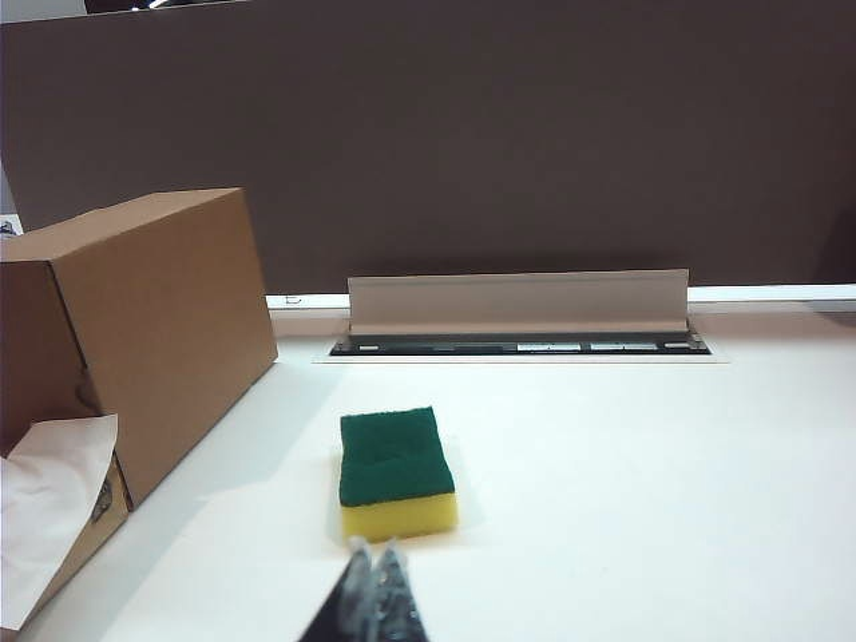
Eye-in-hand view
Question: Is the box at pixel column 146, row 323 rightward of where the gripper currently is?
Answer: nope

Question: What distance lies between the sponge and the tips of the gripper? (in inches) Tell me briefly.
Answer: 11.5 in from the fingertips.

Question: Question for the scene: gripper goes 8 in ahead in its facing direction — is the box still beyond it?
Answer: yep

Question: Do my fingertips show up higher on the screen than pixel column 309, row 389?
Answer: Nope.

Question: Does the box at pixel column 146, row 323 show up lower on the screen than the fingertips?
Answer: Nope.

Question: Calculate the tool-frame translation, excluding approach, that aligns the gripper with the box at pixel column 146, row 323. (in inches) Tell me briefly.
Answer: The gripper should go 7.7 in left and 5.5 in down.

